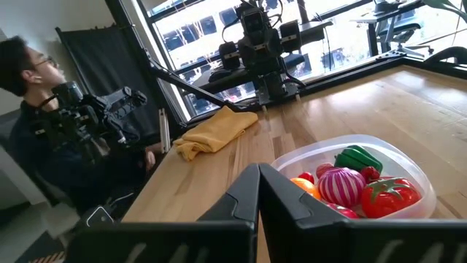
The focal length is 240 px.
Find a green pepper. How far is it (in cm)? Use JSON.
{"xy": [354, 159], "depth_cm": 30.9}
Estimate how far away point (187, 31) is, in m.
3.32
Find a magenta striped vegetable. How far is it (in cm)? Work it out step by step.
Pixel: (341, 183)
Opposite edges: (320, 179), (360, 192)
Span in pixels = sqrt((360 - 320)^2 + (192 - 179)^2) = 42 px
Real span ≈ 4.7 cm
Depth = focal length * real span / span in pixels = 240 * 4.7 / 42 = 26.9 cm
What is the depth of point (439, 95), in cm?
46.0
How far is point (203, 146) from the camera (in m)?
0.60
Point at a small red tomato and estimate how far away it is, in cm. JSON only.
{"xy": [305, 175], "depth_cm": 32.8}
